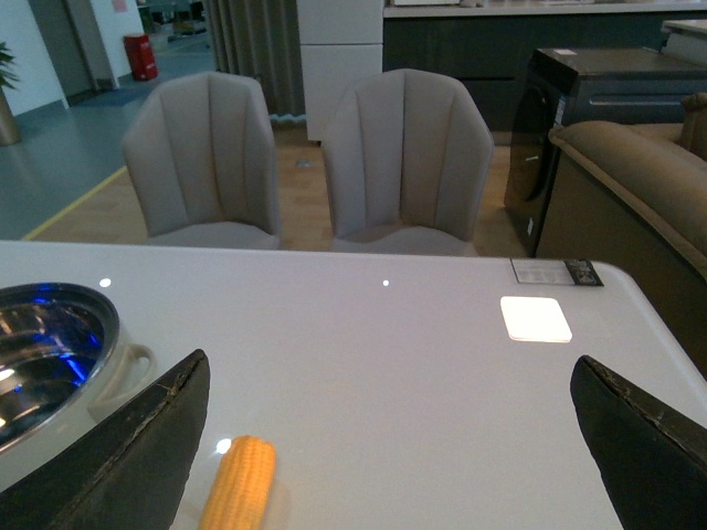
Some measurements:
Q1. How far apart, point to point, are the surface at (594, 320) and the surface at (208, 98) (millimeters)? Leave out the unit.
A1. 1090

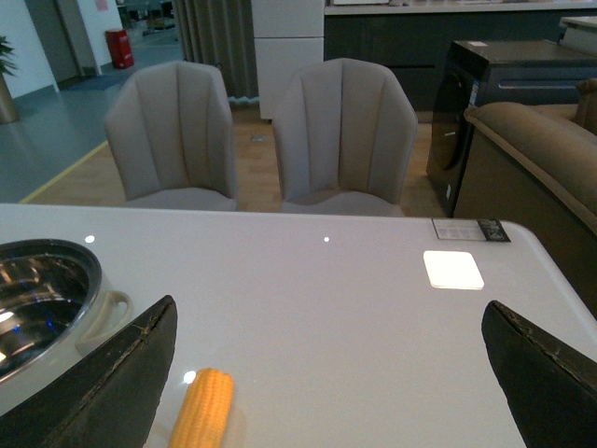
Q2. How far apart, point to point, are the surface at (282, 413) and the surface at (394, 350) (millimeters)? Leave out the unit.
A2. 177

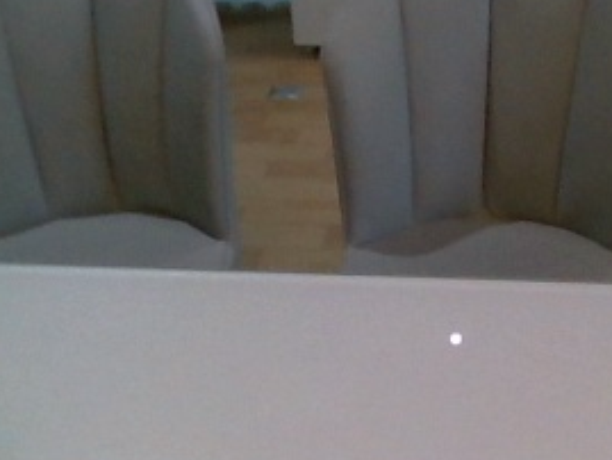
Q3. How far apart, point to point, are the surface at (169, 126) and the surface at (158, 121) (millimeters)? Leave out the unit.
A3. 28

